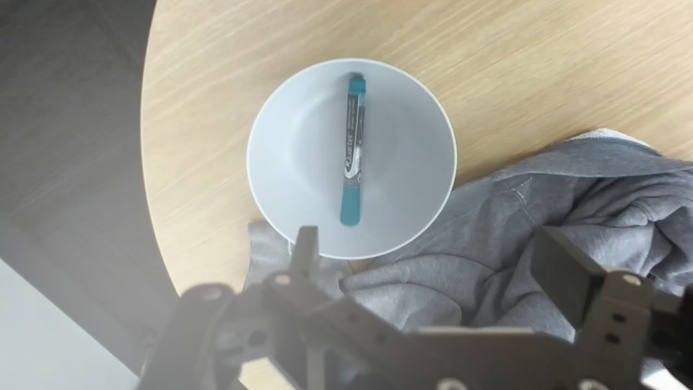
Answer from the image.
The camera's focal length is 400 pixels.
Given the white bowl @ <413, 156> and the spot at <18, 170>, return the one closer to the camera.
the white bowl @ <413, 156>
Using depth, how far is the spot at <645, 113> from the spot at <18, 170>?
55.6 inches
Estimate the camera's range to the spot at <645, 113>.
15.0 inches
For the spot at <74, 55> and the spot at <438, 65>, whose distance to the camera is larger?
the spot at <74, 55>
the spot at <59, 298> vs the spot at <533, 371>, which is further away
the spot at <59, 298>
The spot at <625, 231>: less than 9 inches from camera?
no
